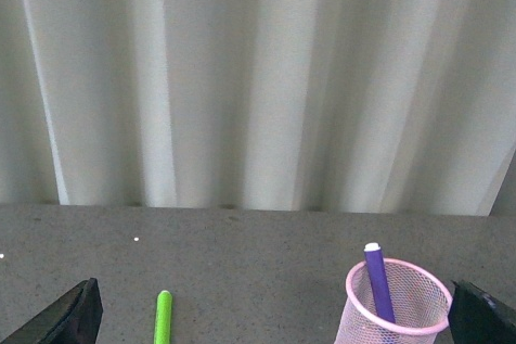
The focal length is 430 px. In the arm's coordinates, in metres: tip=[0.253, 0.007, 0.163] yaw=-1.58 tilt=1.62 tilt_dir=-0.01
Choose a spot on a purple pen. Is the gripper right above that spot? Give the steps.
Purple pen: pixel (373, 250)
Where the gripper would land: below the picture
Offset right in the picture: about 0.122 m
Offset up in the picture: about 0.246 m
Picture right, in the arm's axes = (cos(yaw), sin(yaw)) = (cos(-1.58), sin(-1.58)) = (-0.009, -1.000)
Picture up, in the arm's axes = (-sin(yaw), cos(yaw)) = (1.000, -0.009)
Move = offset right * picture right + offset up * picture up = 0.122 * (-0.009, -1.000) + 0.246 * (1.000, -0.009) = (0.245, -0.124) m
New position = tip + move = (0.253, 0.007) + (0.245, -0.124) = (0.498, -0.117) m
Length of the move = sqrt(0.245^2 + (-0.124)^2) = 0.275 m
Lined up (within 0.02 m)? 0.275 >= 0.02, so no
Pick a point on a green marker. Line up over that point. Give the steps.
Green marker: pixel (163, 319)
Where the gripper would land: below the picture
Offset right in the picture: about -0.073 m
Offset up in the picture: about 0.265 m
Picture right, in the arm's axes = (cos(yaw), sin(yaw)) = (cos(-1.58), sin(-1.58)) = (-0.009, -1.000)
Picture up, in the arm's axes = (-sin(yaw), cos(yaw)) = (1.000, -0.009)
Move = offset right * picture right + offset up * picture up = -0.073 * (-0.009, -1.000) + 0.265 * (1.000, -0.009) = (0.266, 0.071) m
New position = tip + move = (0.253, 0.007) + (0.266, 0.071) = (0.519, 0.078) m
Length of the move = sqrt(0.266^2 + 0.071^2) = 0.275 m
Lined up already (within 0.02 m)? 0.275 >= 0.02, so no
